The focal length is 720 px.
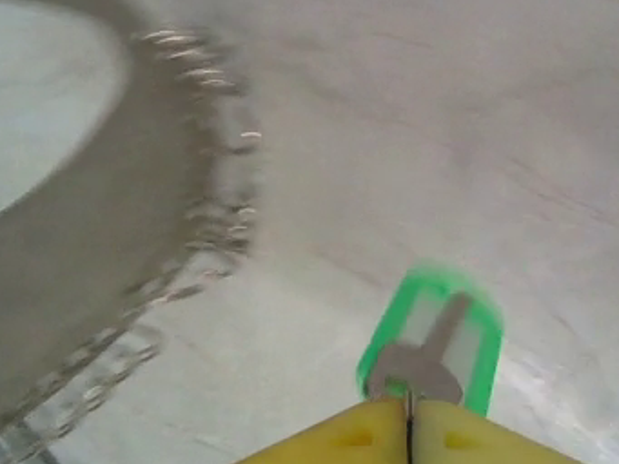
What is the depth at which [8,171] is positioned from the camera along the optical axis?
0.316 m

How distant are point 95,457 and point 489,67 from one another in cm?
22.4

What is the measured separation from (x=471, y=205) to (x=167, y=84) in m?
0.121

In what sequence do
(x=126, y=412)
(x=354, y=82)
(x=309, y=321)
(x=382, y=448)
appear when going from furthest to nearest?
(x=126, y=412) > (x=309, y=321) > (x=354, y=82) > (x=382, y=448)

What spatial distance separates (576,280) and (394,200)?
0.188ft

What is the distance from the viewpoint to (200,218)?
0.838ft

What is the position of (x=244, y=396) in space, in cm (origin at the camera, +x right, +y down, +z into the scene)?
(-2.1, 5.6, 25.5)

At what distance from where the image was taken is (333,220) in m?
0.224

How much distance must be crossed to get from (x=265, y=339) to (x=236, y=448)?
4.3cm

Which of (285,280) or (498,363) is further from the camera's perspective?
(285,280)

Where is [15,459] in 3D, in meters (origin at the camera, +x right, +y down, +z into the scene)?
(-0.128, 0.100, 0.341)

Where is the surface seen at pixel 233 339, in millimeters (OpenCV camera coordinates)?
(-25, 37, 254)

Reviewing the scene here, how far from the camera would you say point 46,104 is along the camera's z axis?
0.974 ft

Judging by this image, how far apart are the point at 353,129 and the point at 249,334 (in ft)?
0.267

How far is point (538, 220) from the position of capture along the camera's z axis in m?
0.185

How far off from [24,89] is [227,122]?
0.110 meters

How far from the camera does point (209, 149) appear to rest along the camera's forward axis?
24.9cm

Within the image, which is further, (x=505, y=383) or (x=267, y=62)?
(x=267, y=62)

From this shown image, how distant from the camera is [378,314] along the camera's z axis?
219mm

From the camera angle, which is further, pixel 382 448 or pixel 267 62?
pixel 267 62

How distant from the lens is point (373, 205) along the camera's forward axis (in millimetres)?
214

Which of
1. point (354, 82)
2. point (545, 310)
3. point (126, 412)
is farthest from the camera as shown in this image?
point (126, 412)

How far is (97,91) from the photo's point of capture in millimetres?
279
